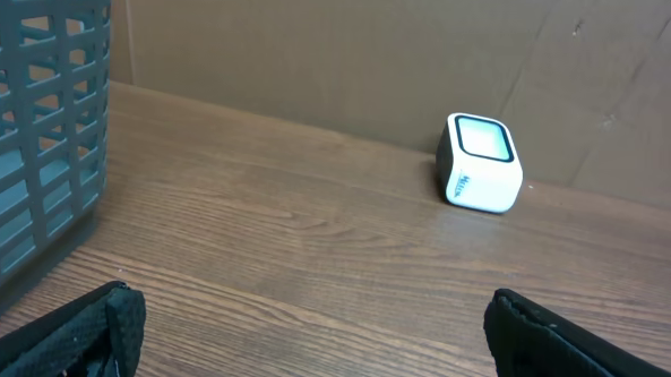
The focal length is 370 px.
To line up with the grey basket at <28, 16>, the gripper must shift left.
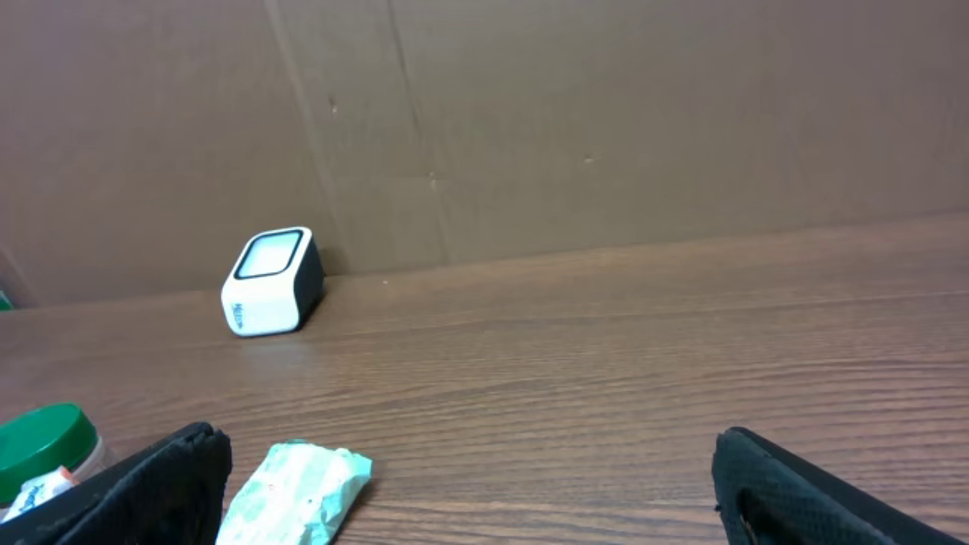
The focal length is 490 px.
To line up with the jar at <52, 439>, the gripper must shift left.
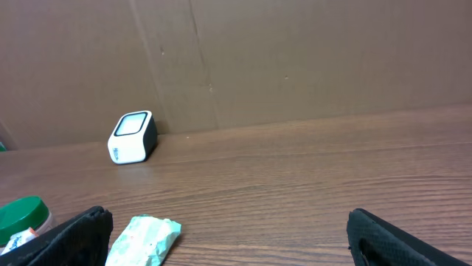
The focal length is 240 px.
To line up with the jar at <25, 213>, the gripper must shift left.
